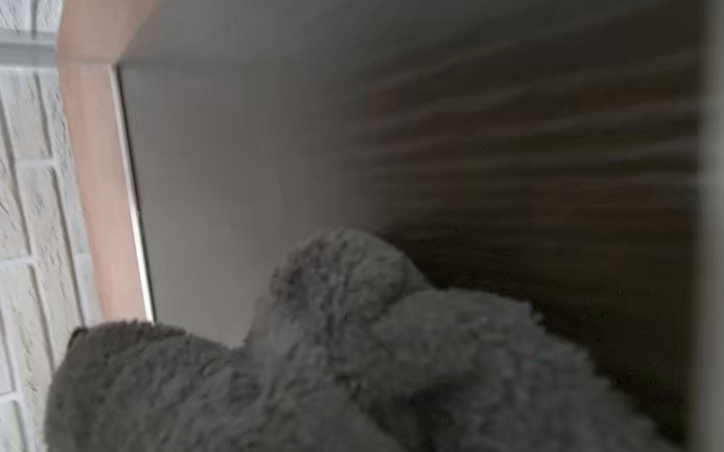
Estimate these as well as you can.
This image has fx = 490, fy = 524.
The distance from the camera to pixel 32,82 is 64.6 cm.
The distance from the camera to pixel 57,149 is 66.1 cm.
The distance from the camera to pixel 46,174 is 65.5 cm.
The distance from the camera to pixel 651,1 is 5.3 cm.
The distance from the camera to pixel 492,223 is 7.5 cm.
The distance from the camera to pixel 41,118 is 65.2 cm.
